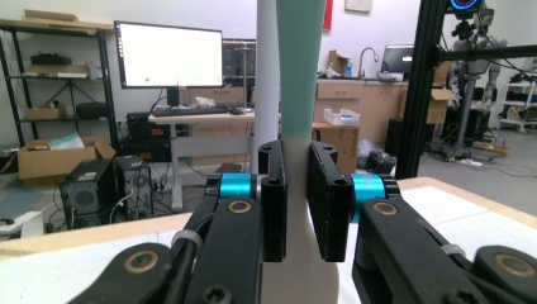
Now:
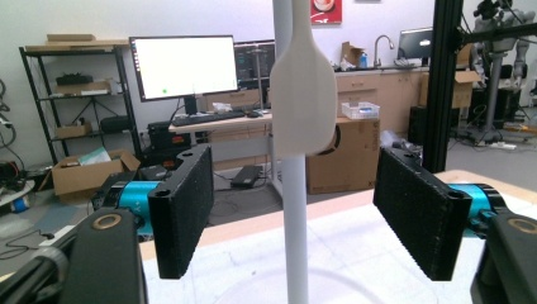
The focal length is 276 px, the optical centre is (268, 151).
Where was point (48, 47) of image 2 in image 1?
[25, 23]
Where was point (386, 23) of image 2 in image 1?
[373, 36]
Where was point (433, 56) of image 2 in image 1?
[413, 70]
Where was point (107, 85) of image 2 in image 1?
[86, 69]
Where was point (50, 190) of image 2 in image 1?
[13, 174]
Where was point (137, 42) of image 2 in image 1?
[122, 27]
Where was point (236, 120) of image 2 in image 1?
[218, 116]
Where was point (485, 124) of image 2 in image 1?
[456, 141]
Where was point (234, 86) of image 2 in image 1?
[219, 82]
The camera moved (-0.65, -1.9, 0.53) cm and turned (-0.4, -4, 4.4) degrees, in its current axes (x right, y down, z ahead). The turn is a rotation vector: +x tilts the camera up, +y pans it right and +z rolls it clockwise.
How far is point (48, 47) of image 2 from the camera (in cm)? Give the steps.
In image 1: (25, 23)
Lens distortion: small
Without the rotation = (25, 23) rotated by (0.4, 4, -4.4) degrees = (48, 45)
Shift in y = 45 - 47 = -2 px, too small to triangulate
Depth by eye ≈ 242.7 cm
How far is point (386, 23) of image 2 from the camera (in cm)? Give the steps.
In image 1: (373, 36)
Lens distortion: small
Without the rotation = (373, 36) rotated by (0.4, 4, -4.4) degrees = (386, 22)
Shift in y = 22 - 23 = -1 px, too small to triangulate
Depth by eye ≈ 336.7 cm
